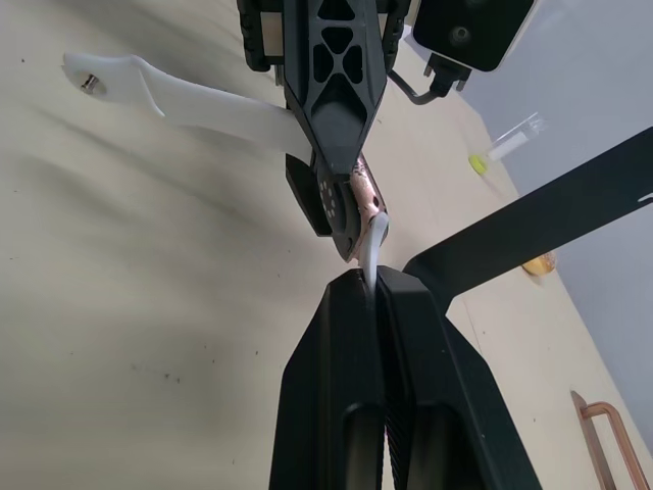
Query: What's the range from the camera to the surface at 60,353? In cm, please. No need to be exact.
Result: 13 centimeters
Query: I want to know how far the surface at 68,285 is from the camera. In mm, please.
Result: 137 millimeters
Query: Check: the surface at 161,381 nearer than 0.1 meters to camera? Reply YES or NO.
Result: NO
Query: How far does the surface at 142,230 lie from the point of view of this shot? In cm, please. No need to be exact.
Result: 17 centimeters
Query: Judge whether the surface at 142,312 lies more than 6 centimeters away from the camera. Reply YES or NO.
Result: YES
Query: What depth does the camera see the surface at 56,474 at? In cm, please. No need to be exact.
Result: 11 centimeters
